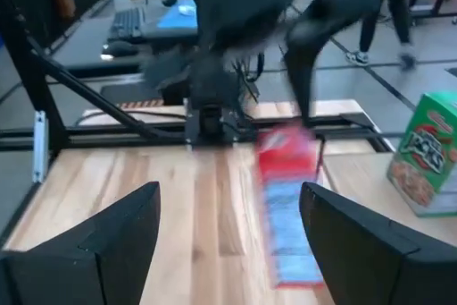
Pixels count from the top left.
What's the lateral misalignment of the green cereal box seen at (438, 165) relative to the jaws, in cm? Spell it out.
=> Right twenty-three centimetres
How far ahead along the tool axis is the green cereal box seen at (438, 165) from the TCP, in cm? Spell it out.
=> Seventeen centimetres
